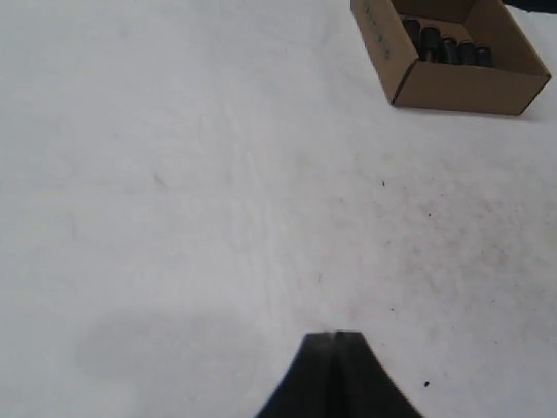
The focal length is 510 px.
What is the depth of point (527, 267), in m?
0.38
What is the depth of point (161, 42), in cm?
39.1
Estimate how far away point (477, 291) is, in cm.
34.8
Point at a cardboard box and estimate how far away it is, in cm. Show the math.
Pixel: (504, 90)
Edges: (370, 57), (539, 57)
Size in the image = 539 - 370 = 169 px
Actual size ≈ 16.0 cm
Depth = focal length * actual size / size in the image = 510 * 16.0 / 169 = 48.3 cm
